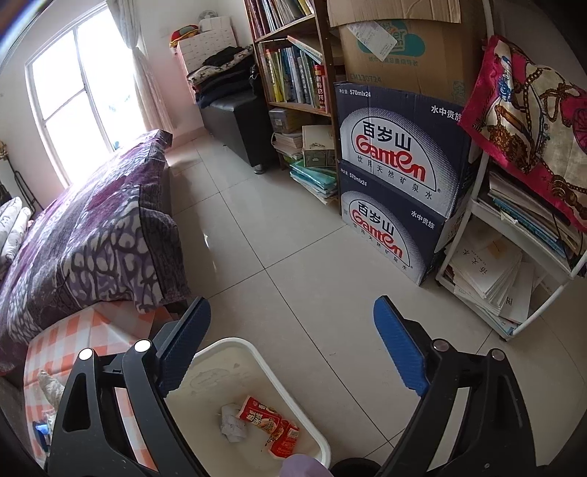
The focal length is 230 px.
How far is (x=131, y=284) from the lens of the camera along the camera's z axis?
39.1 centimetres

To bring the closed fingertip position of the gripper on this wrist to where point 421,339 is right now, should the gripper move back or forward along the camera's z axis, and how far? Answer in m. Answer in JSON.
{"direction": "back", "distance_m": 0.057}

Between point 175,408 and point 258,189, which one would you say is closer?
point 175,408

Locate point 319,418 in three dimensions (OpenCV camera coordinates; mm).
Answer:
(56, 388, 376)

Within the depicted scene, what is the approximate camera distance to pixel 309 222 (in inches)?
32.10

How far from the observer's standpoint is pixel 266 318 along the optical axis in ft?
1.893

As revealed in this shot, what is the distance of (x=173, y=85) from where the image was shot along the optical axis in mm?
1614

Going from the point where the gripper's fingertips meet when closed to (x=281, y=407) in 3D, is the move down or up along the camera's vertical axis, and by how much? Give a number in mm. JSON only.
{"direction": "down", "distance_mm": 293}

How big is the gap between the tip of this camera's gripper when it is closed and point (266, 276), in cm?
56.0

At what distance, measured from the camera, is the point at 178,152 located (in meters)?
1.846

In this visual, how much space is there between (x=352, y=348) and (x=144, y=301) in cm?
49.4

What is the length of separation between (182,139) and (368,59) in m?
2.199

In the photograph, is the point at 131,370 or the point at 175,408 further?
the point at 175,408

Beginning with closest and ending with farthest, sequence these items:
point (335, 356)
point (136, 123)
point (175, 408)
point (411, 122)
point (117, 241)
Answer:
point (175, 408) < point (411, 122) < point (117, 241) < point (335, 356) < point (136, 123)

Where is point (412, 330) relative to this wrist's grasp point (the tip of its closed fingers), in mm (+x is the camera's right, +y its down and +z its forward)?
(48, 1, -51)

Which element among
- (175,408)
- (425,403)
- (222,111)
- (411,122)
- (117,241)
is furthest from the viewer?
(222,111)

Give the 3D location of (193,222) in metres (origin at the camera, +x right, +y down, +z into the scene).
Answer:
(-0.453, -0.076, 0.948)

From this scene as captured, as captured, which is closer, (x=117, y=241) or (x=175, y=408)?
(x=175, y=408)

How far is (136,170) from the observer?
2.022ft

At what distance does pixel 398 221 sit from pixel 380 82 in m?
0.337

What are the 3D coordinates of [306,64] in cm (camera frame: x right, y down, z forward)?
(4.2, -55.2, 55.7)

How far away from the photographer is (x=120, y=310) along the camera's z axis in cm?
41.7

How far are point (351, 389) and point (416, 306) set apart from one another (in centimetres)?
27.2

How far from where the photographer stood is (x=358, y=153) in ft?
1.817

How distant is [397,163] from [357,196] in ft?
0.633

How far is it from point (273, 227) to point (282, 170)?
42.7cm

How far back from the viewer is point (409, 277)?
1.891 ft
